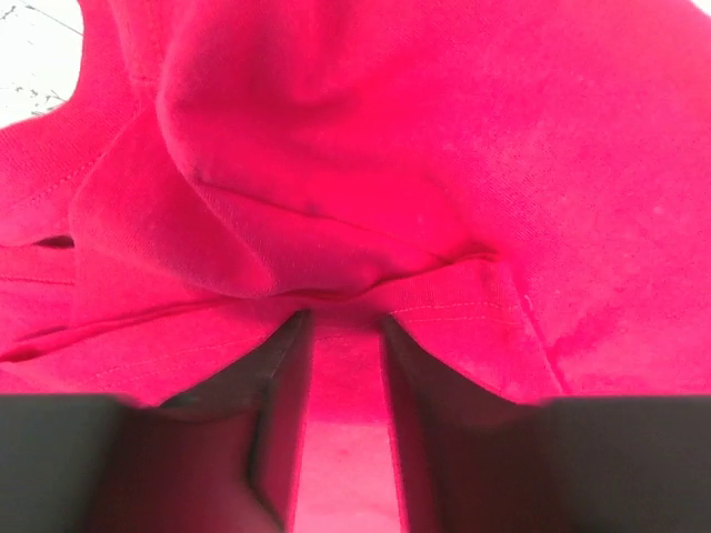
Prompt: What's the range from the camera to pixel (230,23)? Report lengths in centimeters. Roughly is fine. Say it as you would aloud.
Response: Nine centimetres

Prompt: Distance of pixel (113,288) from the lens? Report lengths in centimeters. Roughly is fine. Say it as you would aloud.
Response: Fourteen centimetres

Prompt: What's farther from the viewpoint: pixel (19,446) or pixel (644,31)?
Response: Pixel (644,31)

